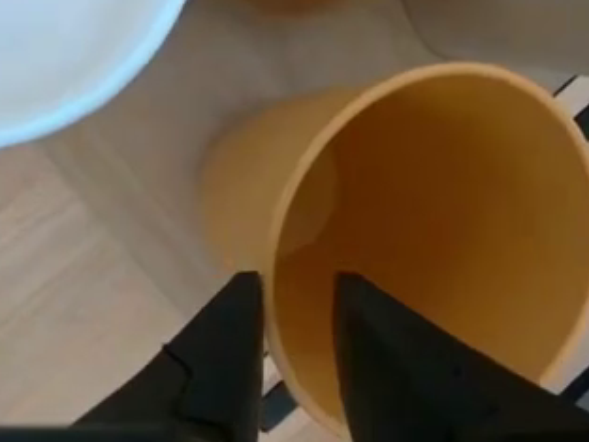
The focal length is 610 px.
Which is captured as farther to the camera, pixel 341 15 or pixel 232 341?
pixel 341 15

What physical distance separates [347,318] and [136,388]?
38 mm

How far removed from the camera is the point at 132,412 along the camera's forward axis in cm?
6.0

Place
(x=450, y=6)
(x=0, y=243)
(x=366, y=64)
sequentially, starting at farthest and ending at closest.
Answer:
(x=0, y=243) > (x=366, y=64) > (x=450, y=6)

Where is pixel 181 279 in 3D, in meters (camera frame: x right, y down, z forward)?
(-0.041, 0.021, 0.216)

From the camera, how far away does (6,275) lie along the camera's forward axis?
32.3 cm

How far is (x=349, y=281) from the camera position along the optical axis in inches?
4.03

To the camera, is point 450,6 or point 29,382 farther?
point 29,382

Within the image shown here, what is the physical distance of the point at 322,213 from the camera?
0.222 metres

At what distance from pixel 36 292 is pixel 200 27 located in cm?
20.3

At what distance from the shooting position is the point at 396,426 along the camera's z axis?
0.077 m

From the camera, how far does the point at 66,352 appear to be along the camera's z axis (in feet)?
1.138

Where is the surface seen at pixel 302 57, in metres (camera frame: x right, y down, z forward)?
(0.002, -0.059, 0.217)

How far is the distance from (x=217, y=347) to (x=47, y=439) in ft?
0.135

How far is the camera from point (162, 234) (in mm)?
210

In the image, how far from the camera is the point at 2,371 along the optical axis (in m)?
0.334

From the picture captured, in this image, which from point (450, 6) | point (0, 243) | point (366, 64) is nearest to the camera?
point (450, 6)

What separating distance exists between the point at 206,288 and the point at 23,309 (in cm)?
16.5

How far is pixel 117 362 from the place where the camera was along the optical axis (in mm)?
360

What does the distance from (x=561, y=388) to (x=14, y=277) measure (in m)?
0.429

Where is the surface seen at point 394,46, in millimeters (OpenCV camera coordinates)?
(37, -66, 230)

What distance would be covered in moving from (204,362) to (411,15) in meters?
0.188

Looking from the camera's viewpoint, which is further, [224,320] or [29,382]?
[29,382]
